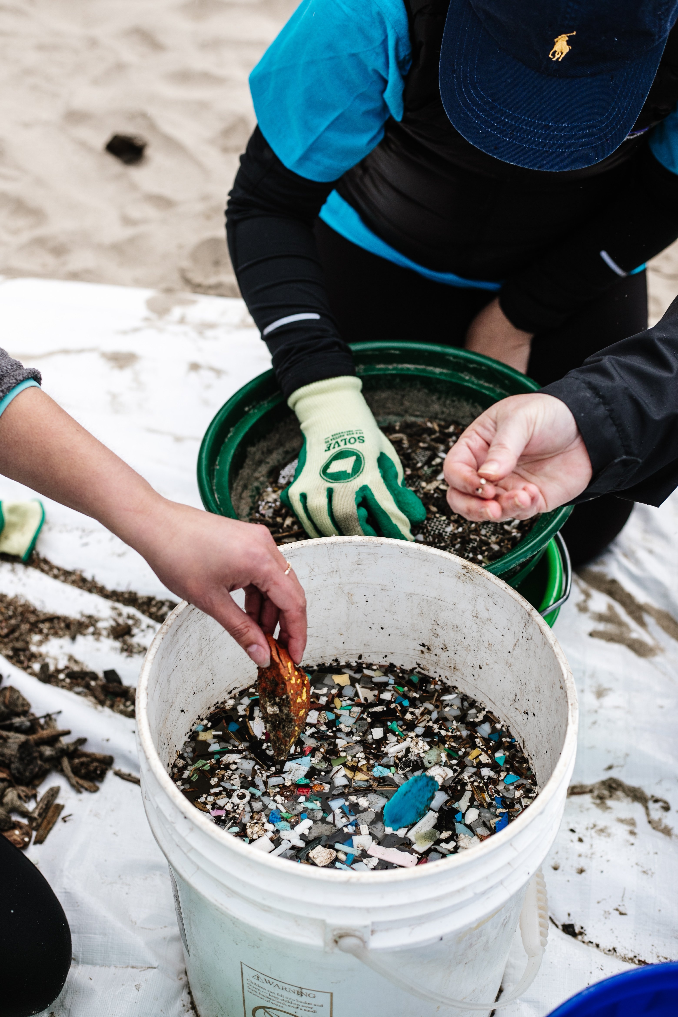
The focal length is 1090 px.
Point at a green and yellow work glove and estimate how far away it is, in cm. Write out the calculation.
Position in the image: (348, 467)
Endpoints: (313, 383), (374, 536)
Apparent size = √((374 − 313)² + (536 − 383)²) = 165 px
Physical size ≈ 16.1 cm
Depth = focal length × physical size / apparent size = 1090 × 16.1 / 165 = 106.4 cm
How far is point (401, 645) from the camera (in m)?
1.024
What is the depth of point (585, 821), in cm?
109.9
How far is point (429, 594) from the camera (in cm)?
96.3
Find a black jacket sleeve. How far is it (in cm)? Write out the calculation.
Position in the image: (283, 268)
Endpoints: (254, 131), (311, 381)
Apparent size = √((311 − 254)² + (381 − 131)²) = 256 px
Physical size ≈ 26.4 cm
Depth = focal length × physical size / apparent size = 1090 × 26.4 / 256 = 112.4 cm
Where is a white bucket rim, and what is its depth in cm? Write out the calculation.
Position in the image: (391, 873)
Endpoints: (147, 763), (574, 732)
Apparent size = √((574 − 147)² + (763 − 732)²) = 428 px
Physical size ≈ 29.3 cm
Depth = focal length × physical size / apparent size = 1090 × 29.3 / 428 = 74.6 cm
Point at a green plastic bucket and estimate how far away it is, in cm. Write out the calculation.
Position in the image: (390, 401)
Endpoints: (204, 437), (537, 389)
Apparent size = √((537 − 204)² + (437 − 389)²) = 336 px
Physical size ≈ 36.5 cm
Depth = focal length × physical size / apparent size = 1090 × 36.5 / 336 = 118.4 cm
